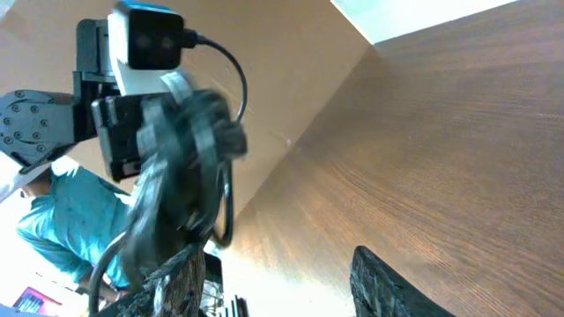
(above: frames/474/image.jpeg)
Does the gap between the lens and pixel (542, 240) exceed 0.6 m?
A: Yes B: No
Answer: B
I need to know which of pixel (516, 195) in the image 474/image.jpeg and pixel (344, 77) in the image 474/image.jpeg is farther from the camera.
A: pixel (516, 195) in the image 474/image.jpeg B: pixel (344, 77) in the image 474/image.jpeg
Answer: B
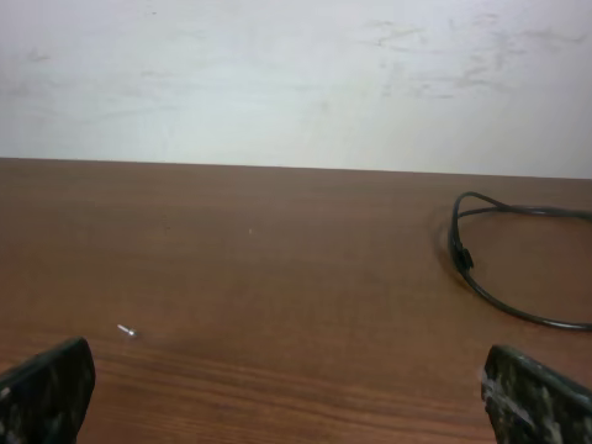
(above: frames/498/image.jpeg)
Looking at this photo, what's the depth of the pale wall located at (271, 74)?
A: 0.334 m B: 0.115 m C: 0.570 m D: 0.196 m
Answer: C
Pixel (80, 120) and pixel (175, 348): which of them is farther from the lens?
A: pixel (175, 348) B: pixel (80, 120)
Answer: B
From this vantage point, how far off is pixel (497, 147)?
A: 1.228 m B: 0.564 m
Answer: B
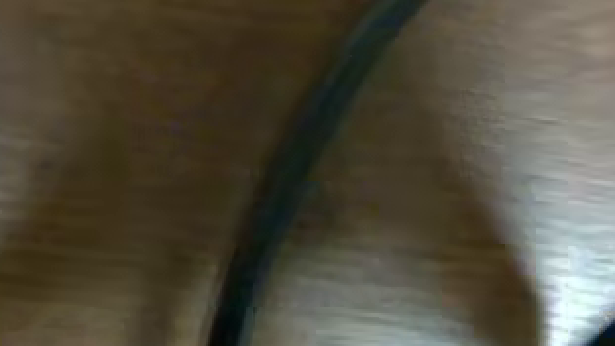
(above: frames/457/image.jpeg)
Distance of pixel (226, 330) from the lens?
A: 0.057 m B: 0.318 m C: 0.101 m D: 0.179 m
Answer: C
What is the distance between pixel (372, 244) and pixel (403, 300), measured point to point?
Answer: 0.011 m.
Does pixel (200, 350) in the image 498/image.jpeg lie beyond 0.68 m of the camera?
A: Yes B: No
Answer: B
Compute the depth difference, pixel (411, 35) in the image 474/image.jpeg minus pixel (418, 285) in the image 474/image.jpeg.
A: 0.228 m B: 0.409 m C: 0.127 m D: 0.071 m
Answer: B
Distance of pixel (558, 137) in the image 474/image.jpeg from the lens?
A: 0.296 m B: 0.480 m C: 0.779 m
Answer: A
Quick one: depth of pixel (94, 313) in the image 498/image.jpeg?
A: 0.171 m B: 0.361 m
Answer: B
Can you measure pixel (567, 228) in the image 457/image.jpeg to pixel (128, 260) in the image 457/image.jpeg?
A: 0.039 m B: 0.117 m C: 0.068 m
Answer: C
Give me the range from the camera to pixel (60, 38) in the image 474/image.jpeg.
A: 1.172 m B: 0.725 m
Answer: B
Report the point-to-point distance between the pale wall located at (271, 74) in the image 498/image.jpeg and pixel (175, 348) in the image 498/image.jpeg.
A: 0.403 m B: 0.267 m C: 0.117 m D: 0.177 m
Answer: A
